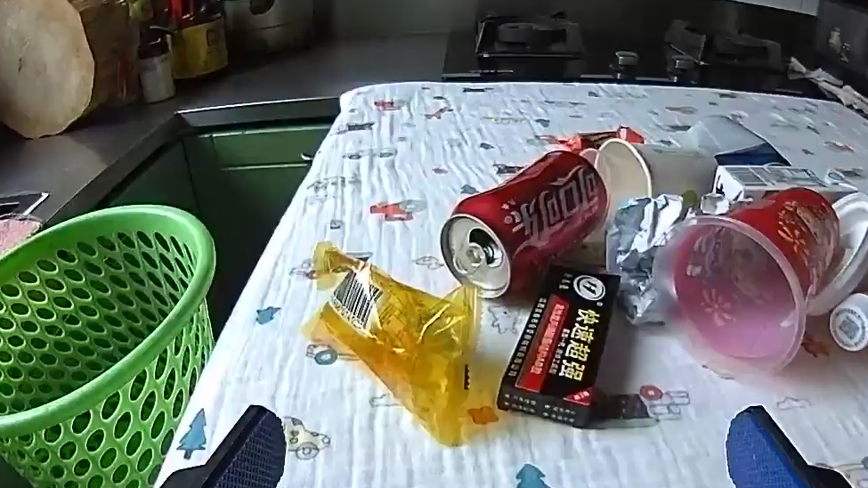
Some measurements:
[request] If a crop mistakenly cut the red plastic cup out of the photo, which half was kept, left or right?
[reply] left
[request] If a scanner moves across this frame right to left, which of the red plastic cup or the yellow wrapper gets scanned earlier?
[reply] the red plastic cup
